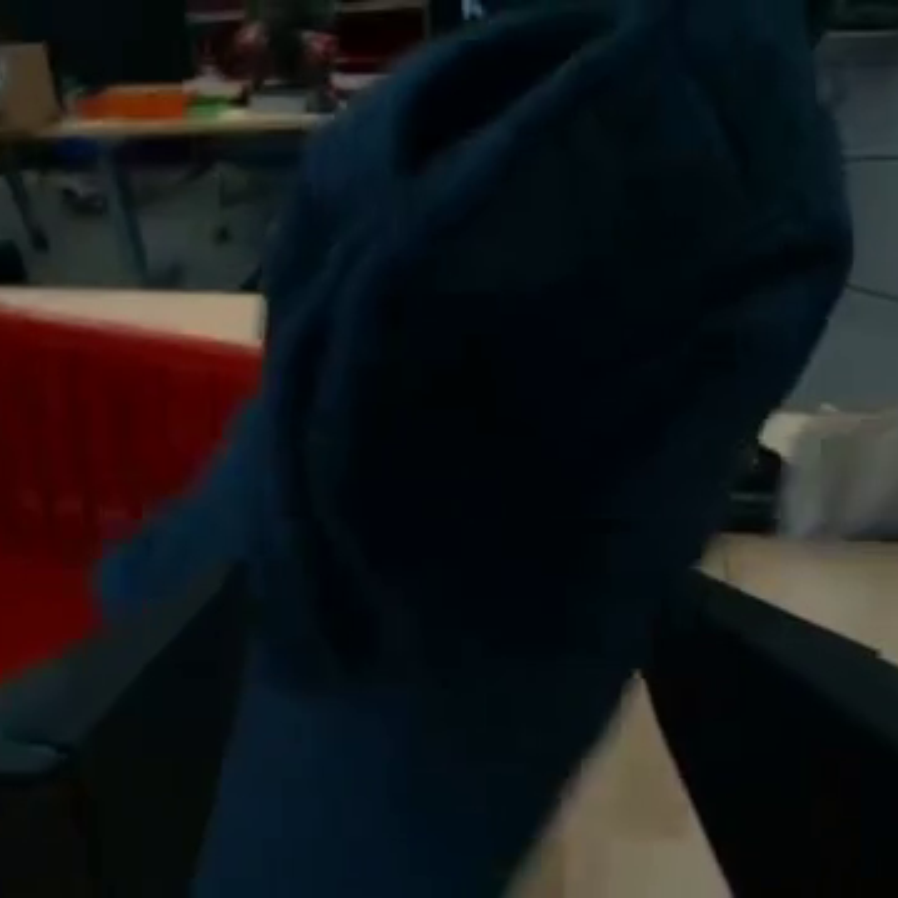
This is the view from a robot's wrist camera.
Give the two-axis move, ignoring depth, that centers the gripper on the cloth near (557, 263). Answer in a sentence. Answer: The planar move that aligns the end effector with the cloth near (557, 263) is 1.0 cm right and 4.4 cm up.
